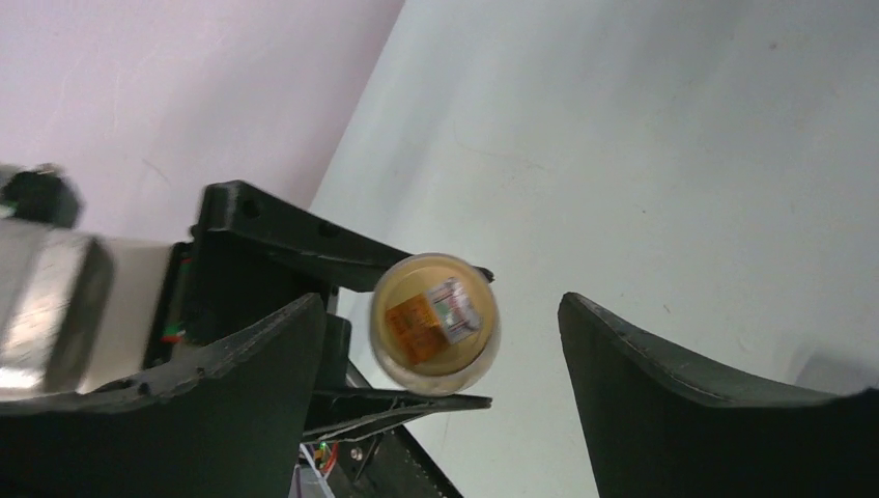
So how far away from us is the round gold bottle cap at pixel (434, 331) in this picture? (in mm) 144 millimetres
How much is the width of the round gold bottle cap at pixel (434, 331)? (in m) 0.042 metres
